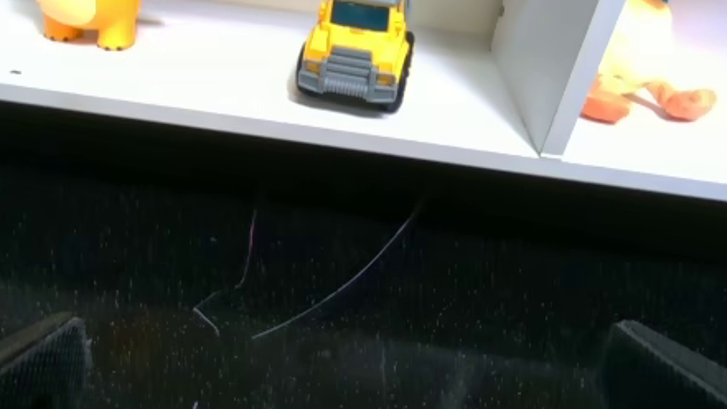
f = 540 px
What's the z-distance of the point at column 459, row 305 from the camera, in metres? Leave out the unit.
0.336
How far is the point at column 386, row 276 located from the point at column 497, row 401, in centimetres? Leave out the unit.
10.0
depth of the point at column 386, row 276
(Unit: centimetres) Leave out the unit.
34.7
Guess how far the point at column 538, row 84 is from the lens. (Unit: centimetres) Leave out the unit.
32.7
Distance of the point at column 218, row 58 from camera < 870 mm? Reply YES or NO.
YES.
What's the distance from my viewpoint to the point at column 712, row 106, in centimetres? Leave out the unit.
37.9
